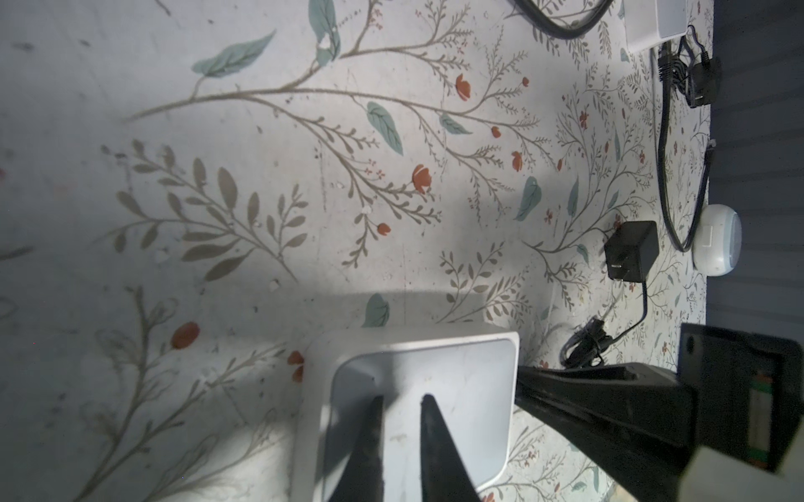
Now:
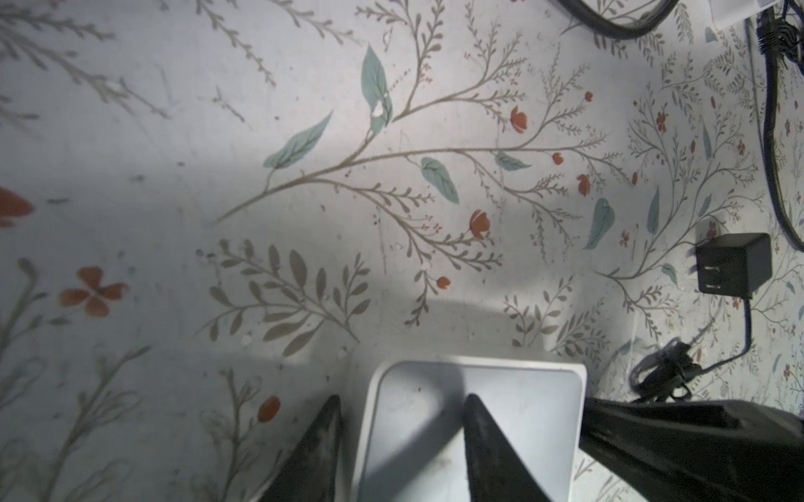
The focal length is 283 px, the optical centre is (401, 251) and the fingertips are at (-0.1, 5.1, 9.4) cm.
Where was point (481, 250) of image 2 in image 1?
[422, 204]
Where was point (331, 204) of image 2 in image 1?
[268, 128]
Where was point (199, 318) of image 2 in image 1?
[101, 225]
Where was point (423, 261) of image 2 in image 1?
[365, 204]
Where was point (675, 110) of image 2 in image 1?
[594, 112]
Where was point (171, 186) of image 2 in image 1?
[70, 66]
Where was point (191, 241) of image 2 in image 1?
[95, 135]
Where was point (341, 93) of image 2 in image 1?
[286, 15]
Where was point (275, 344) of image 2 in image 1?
[196, 266]
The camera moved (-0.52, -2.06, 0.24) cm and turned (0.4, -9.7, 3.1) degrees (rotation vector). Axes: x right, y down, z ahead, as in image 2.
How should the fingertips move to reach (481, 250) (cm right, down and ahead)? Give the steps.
Match in image 1: (422, 204)
Lens distortion: small
With the camera's turn undone = (422, 204) rotated by (-0.4, 9.7, -3.1) degrees = (469, 202)
Parallax in y = 202 - 250 = -48 px
Pixels from centre = 202 - 251 = -49 px
Depth = (focal length * move down - pixels from centre * move ahead) / parallax = (283 * (-2.06) - (-49) * 0.24) / (-48) = (-582.98 - (-11.76)) / (-48) = -571.22 / (-48) = 11.9 cm
Right of the camera = (x - centre x) * depth / focal length = (481 - 401) * 11.9 / 283 = 3.4 cm
Down from the camera = (y - centre y) * depth / focal length = (250 - 251) * 11.9 / 283 = 0.0 cm
From the fingertips = (right, down, depth) - fingertips = (3.4, 0.0, 11.9) - (-0.1, 5.1, 9.4) = (3.5, -5.1, 2.5) cm
Is that point where the fingertips would close? no
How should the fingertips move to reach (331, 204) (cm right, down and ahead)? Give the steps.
Match in image 1: (268, 128)
Lens distortion: small
With the camera's turn undone = (268, 128) rotated by (-0.4, 9.7, -3.1) degrees = (317, 144)
Parallax in y = 144 - 204 = -60 px
Pixels from centre = 144 - 251 = -107 px
Depth = (focal length * move down - pixels from centre * move ahead) / parallax = (283 * (-2.06) - (-107) * 0.24) / (-60) = (-582.98 - (-25.68)) / (-60) = -557.3 / (-60) = 9.3 cm
Right of the camera = (x - centre x) * depth / focal length = (331 - 401) * 9.3 / 283 = -2.3 cm
Down from the camera = (y - centre y) * depth / focal length = (204 - 251) * 9.3 / 283 = -1.5 cm
From the fingertips = (right, down, depth) - fingertips = (-2.3, -1.5, 9.3) - (-0.1, 5.1, 9.4) = (-2.2, -6.6, -0.1) cm
Is that point where the fingertips would close? no
